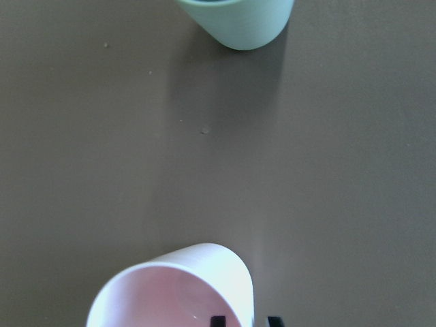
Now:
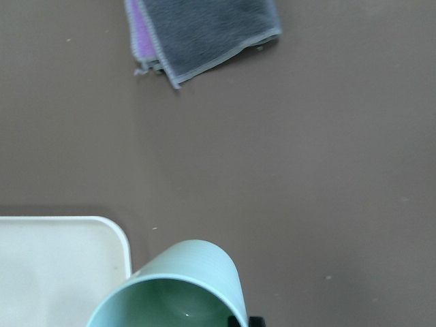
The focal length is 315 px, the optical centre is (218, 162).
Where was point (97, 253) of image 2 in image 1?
out of view
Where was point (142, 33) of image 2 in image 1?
out of view
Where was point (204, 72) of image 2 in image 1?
out of view
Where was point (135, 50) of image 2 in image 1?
out of view
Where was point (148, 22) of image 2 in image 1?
out of view
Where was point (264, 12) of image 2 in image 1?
out of view
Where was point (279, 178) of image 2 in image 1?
out of view
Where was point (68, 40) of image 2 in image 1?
out of view
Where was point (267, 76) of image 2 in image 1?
out of view
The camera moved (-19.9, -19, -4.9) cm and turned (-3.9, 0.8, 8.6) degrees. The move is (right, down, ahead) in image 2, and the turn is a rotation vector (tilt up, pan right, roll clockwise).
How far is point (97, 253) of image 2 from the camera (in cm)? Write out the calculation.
Same point in image 1: out of view, so can't triangulate
Estimated depth ≈ 32.0 cm
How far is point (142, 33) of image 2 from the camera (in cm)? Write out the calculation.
Same point in image 1: out of view, so can't triangulate
Estimated depth ≈ 28.5 cm
